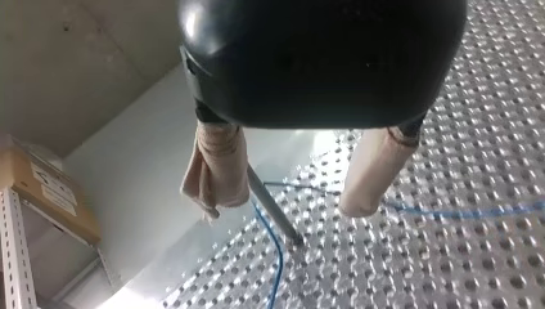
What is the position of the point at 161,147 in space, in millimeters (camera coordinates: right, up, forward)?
(-568, 94, 1918)

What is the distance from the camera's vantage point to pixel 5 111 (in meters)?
2.027

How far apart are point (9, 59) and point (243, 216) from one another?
2103 millimetres

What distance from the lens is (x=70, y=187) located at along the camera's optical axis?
174.6cm

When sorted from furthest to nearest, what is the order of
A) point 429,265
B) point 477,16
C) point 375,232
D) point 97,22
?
point 97,22, point 477,16, point 375,232, point 429,265

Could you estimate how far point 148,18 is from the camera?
89.99 inches

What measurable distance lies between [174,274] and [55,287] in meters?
1.354

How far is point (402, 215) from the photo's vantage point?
1.090 ft

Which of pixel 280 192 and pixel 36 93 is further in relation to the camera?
pixel 36 93

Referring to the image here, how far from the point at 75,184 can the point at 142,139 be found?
0.388 meters

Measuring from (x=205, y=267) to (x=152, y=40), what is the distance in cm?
223.2

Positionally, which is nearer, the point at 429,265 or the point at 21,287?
the point at 429,265

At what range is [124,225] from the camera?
64.23 inches

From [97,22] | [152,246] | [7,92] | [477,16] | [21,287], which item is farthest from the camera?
[97,22]

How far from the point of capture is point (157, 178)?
1.763m

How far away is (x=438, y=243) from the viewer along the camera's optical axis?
11.91 inches

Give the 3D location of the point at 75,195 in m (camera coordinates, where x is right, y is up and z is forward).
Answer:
(-0.889, -0.125, 1.729)

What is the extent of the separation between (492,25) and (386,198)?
0.836ft

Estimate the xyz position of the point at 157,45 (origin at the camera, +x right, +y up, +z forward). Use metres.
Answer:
(-0.723, 0.730, 2.369)

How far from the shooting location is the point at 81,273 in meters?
1.528

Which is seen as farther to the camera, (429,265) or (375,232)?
(375,232)

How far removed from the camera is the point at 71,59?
2123 mm

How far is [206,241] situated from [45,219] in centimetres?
121.8
